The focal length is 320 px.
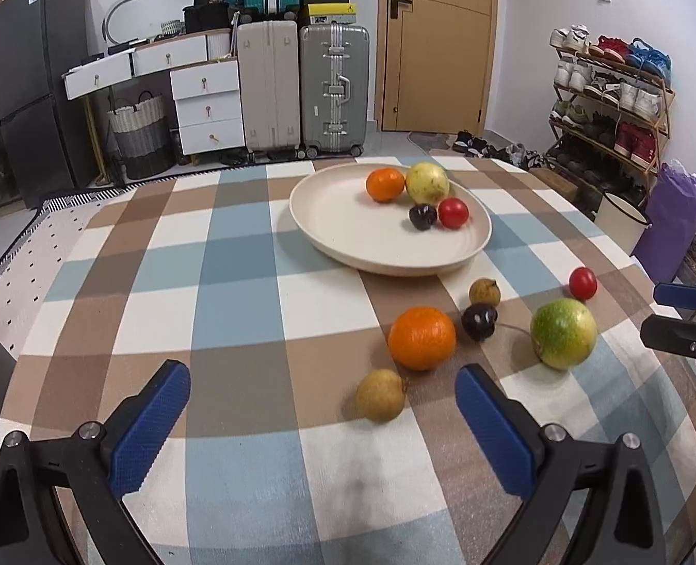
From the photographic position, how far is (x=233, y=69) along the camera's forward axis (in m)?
1.651

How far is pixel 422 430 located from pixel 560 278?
0.264m

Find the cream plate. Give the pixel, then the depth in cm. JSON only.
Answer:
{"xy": [346, 237], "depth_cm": 35.1}

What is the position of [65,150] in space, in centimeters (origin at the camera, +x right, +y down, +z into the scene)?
(-200.3, -94.1, 143.6)

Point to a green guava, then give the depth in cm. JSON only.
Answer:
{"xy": [563, 333], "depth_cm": 20.4}

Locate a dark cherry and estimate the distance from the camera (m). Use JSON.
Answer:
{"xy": [479, 320], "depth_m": 0.243}

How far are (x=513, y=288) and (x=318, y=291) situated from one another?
0.205m

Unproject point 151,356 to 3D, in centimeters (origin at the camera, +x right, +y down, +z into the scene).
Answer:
(-16.1, 6.3, 22.1)

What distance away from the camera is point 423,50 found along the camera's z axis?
220.9 centimetres

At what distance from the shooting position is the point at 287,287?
291 mm

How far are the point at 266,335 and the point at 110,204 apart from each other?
1.323 feet

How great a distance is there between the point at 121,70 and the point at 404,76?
2.299 metres

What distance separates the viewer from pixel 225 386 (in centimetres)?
21.2

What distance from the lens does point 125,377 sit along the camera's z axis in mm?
202

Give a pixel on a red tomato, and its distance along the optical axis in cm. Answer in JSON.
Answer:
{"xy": [582, 283], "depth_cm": 28.2}

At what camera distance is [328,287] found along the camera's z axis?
294mm

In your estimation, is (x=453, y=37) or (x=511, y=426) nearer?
(x=511, y=426)

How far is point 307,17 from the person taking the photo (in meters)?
1.585

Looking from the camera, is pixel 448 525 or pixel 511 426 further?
pixel 448 525

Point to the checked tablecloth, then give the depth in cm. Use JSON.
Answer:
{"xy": [238, 268], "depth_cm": 30.8}

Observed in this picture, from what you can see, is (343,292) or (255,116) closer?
(343,292)

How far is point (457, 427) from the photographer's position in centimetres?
19.8
